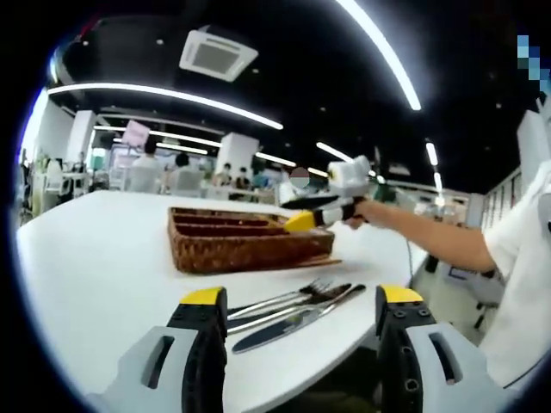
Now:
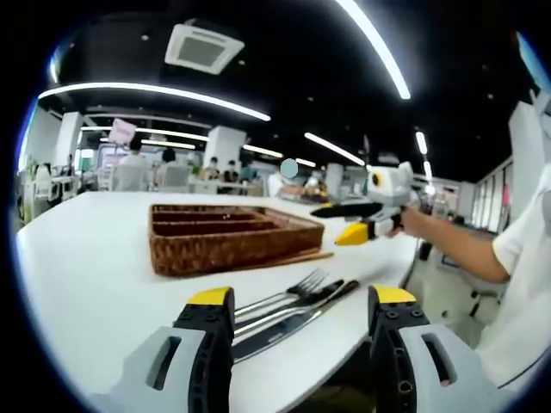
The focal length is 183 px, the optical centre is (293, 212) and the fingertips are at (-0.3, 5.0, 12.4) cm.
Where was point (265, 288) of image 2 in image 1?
[277, 287]
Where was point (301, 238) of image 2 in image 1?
[313, 245]
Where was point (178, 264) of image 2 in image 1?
[200, 263]
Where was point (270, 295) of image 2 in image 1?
[282, 294]
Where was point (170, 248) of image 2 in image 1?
[194, 247]
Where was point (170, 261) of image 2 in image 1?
[192, 260]
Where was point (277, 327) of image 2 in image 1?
[286, 322]
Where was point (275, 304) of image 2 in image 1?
[286, 302]
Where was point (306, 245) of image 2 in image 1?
[317, 251]
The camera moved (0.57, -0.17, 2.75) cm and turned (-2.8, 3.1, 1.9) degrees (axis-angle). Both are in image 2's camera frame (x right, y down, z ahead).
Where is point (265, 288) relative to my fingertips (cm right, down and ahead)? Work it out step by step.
Same point in image 1: (277, 287)
Lens distortion: small
Without the rotation = (277, 287) rotated by (2.8, -3.1, -1.9) degrees = (270, 278)
Disparity in y = 278 - 288 = -10 px
Pixels from centre = 278 - 212 = 66 px
Depth = (focal length * move down - pixels from centre * move ahead) / disparity = (183 * (-0.17) - 66 * 2.75) / (-10) = (-31.11 - 181.5) / (-10) = -212.61 / (-10) = 21.3 cm
Right of the camera ≈ -3.6 cm
Down from the camera ≈ 9.5 cm
From the fingertips = (right, down, depth) - fingertips = (-3.6, 9.5, 21.3) - (-0.3, 5.0, 12.4) = (-3.3, 4.5, 8.9) cm
Is that point where the fingertips would close? no
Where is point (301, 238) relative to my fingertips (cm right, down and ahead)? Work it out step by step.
Same point in image 1: (313, 245)
Lens distortion: small
Without the rotation = (313, 245) rotated by (2.8, -3.1, -1.9) degrees = (304, 235)
Disparity in x = 304 - 301 = 3 px, too small to triangulate
Estimated depth ≈ 34.9 cm
Right of the camera = (x - centre x) * depth / focal length = (301 - 293) * 34.9 / 183 = 1.5 cm
Down from the camera = (y - centre y) * depth / focal length = (238 - 212) * 34.9 / 183 = 5.0 cm
From the fingertips = (right, down, depth) - fingertips = (1.5, 5.0, 34.9) - (-0.3, 5.0, 12.4) = (1.8, 0.0, 22.5) cm
Is that point where the fingertips would close? no
